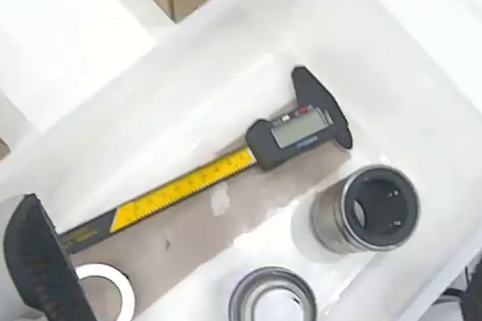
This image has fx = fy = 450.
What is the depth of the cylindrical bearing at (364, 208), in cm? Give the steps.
Real span ≈ 4.9 cm
Endpoints: (362, 167), (367, 250)
Span in the image = √((367 − 362)² + (250 − 167)²) = 83 px
Depth = focal length × real span ÷ span in the image = 450 × 4.9 ÷ 83 = 26.6 cm
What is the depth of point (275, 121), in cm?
31.3
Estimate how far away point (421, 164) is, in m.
0.348
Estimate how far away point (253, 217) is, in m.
0.316
